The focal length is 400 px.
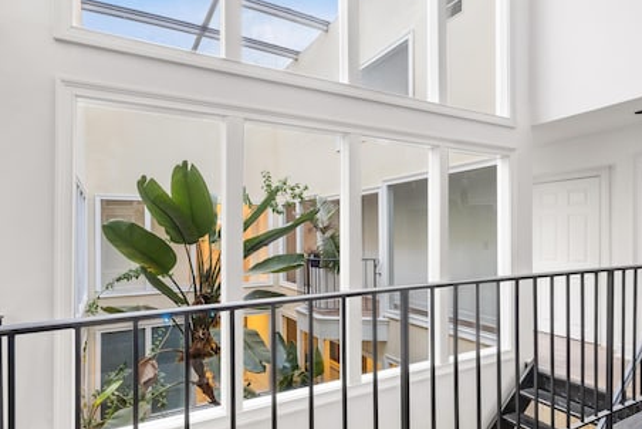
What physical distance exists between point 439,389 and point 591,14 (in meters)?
3.29

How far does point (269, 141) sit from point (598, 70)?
9.05 feet

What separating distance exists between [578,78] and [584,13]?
521 mm

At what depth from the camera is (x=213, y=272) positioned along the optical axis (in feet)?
8.09

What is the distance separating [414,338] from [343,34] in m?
2.83

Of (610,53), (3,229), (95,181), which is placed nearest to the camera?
(3,229)

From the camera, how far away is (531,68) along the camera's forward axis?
3917 mm

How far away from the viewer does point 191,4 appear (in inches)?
99.4

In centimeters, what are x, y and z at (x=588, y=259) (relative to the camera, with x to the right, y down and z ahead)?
(278, 48, 434)

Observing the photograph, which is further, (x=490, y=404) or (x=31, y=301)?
(x=490, y=404)

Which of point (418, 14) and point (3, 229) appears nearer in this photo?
point (3, 229)

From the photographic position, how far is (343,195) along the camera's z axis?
9.58ft

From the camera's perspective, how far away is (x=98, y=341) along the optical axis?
87.4 inches

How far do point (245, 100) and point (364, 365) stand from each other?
2.09 metres

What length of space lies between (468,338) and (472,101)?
2.19 metres

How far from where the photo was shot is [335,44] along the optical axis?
3.02 meters

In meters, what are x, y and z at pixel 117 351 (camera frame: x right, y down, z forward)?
(-1.21, 0.81, 2.23)

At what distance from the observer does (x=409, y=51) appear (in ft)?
12.1

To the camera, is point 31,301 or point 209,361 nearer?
point 31,301

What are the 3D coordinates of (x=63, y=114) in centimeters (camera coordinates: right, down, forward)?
(-130, -50, 193)

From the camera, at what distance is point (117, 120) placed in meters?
2.22

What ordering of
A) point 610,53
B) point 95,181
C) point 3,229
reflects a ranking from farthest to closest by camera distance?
point 610,53 > point 95,181 > point 3,229

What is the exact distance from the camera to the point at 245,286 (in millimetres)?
2529
